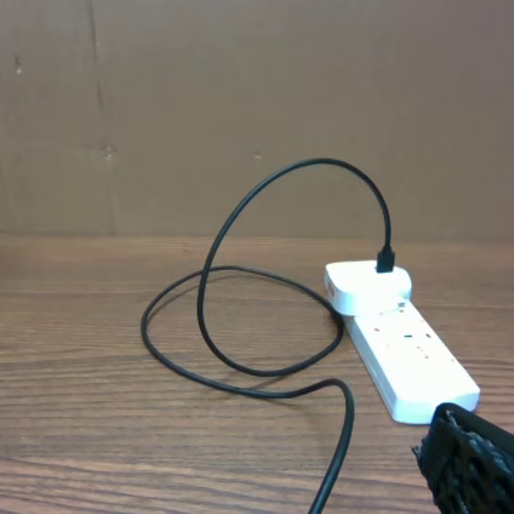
To line up with the white power strip at (419,376), the gripper must shift right.
The forward distance from the fingertips along the tool axis to the white power strip at (419,376) is 204 millimetres.
